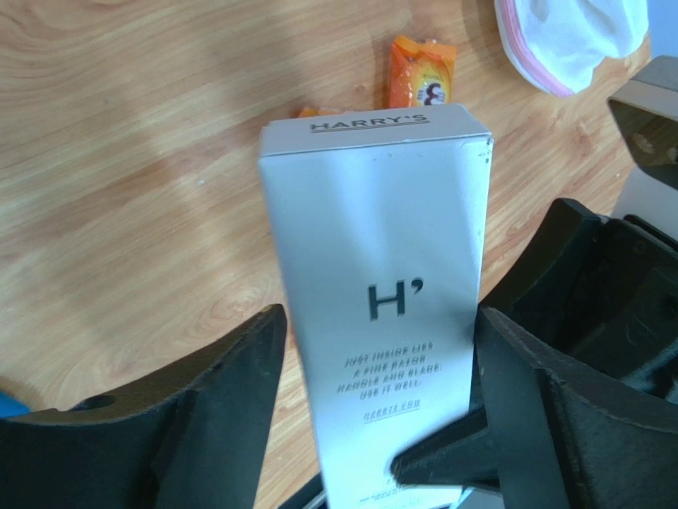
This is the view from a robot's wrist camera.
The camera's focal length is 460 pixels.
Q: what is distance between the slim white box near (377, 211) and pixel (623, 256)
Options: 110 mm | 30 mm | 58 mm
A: 110 mm
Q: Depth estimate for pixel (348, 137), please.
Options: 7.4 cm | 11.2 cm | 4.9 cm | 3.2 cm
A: 11.2 cm
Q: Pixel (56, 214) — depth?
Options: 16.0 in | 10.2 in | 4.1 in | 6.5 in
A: 10.2 in
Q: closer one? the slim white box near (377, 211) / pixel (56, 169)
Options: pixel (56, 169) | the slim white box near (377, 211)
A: the slim white box near (377, 211)
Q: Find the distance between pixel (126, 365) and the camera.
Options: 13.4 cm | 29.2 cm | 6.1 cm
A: 29.2 cm
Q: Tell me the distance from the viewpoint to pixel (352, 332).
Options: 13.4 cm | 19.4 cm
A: 13.4 cm
